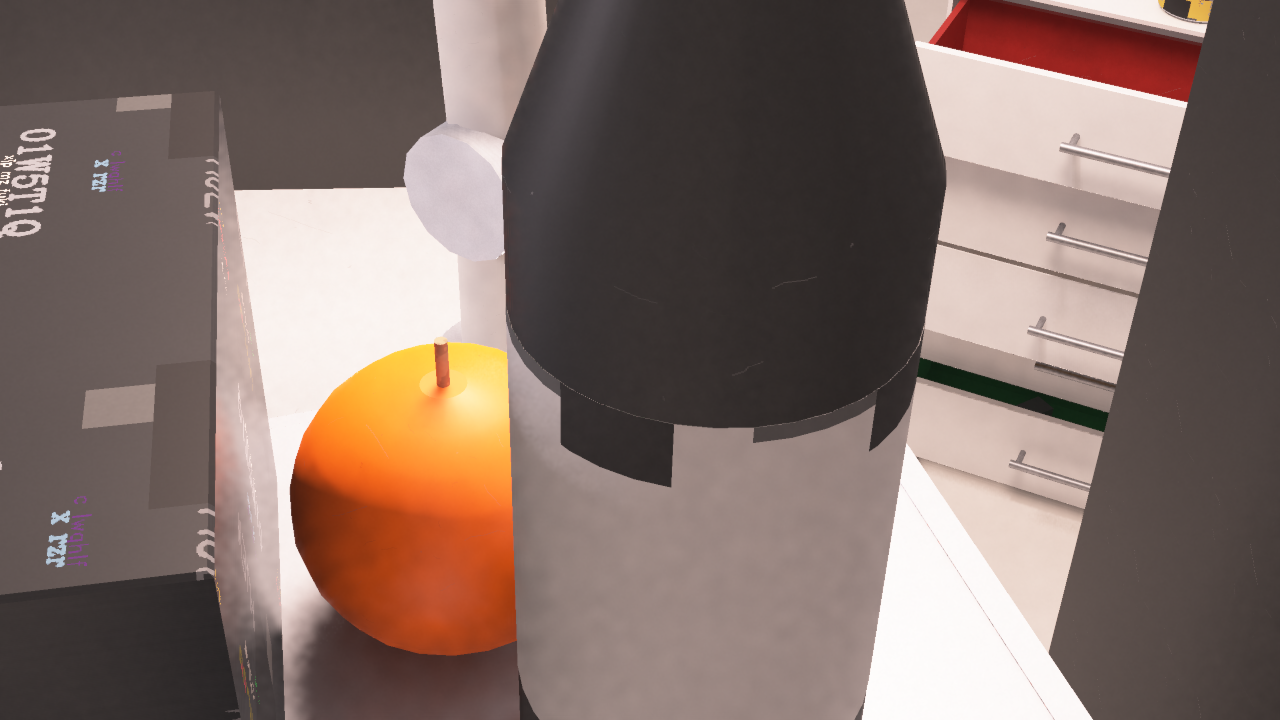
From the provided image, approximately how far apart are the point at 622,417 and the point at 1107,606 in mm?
1135

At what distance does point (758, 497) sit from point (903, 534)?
5.92 inches

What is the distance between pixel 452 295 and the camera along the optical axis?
98.6 centimetres

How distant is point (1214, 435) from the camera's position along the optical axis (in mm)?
1071

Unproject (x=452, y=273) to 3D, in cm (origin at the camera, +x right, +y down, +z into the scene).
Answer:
(-11.3, -5.2, 100.4)

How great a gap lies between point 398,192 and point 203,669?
2.849 feet

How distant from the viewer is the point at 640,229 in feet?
0.662

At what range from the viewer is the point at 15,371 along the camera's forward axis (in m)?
0.246

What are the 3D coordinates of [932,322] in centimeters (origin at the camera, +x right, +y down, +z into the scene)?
(36.6, -4.7, 208.6)

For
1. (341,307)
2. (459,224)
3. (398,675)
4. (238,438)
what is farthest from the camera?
(341,307)

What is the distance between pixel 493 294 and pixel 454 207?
0.185 feet

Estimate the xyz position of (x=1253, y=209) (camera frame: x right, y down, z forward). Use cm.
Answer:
(37.0, -9.1, 100.6)

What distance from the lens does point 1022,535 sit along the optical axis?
2207mm

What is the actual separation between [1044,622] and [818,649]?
6.292ft

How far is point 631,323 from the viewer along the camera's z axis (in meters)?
0.209

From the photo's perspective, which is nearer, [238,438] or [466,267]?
[238,438]

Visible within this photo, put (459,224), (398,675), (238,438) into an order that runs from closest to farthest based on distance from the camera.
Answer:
(238,438)
(398,675)
(459,224)

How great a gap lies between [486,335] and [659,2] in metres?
0.662

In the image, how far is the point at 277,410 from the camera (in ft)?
2.949

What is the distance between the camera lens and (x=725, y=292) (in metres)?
0.202

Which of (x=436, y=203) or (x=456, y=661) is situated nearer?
(x=456, y=661)

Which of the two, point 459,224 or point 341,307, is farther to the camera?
point 341,307

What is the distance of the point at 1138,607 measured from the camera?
3.982 feet
